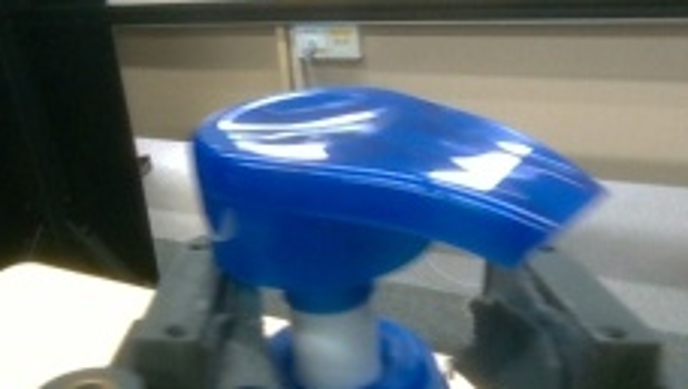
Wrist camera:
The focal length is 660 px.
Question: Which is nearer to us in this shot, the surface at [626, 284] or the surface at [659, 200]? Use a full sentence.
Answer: Comparing how far the surface at [626, 284] and the surface at [659, 200] are from the camera, the nearer is the surface at [626, 284].

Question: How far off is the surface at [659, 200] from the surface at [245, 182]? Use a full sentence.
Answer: The distance of the surface at [245, 182] from the surface at [659, 200] is about 2.23 m.

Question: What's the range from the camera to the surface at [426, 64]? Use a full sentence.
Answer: The surface at [426, 64] appears at a camera distance of 1.51 m.

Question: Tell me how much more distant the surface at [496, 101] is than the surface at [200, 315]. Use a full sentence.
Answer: Subtracting the depth of the surface at [200, 315] from that of the surface at [496, 101] gives 1.41 m.

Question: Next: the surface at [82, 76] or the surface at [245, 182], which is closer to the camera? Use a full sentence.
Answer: In this photo, of the surface at [82, 76] and the surface at [245, 182], the one closer to the camera is the surface at [245, 182].

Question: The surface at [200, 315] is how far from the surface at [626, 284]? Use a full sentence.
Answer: The actual distance between the surface at [626, 284] and the surface at [200, 315] is close to 1.76 m.

